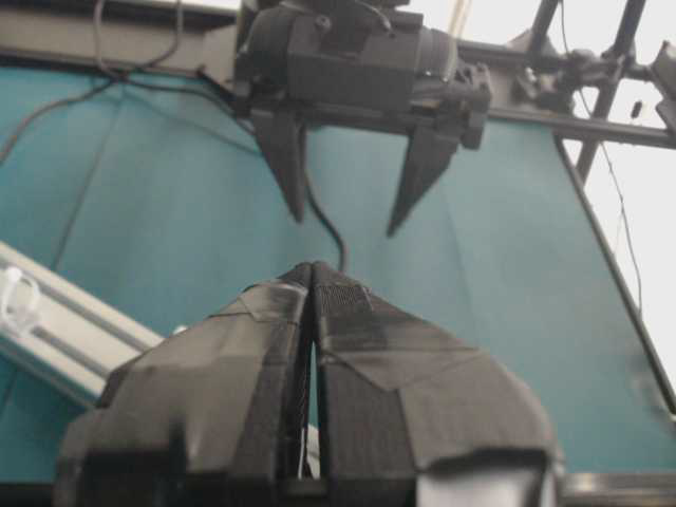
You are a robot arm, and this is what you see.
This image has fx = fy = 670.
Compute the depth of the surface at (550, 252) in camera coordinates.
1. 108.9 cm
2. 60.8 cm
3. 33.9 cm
2. 60.8 cm
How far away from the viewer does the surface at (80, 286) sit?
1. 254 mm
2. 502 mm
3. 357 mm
2. 502 mm
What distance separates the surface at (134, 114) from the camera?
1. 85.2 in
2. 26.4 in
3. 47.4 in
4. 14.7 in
2. 26.4 in
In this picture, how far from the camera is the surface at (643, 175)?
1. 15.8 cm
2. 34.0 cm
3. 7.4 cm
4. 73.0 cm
4. 73.0 cm
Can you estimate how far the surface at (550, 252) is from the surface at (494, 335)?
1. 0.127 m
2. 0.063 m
1. 0.127 m
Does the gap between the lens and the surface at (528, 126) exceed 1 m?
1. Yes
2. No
2. No
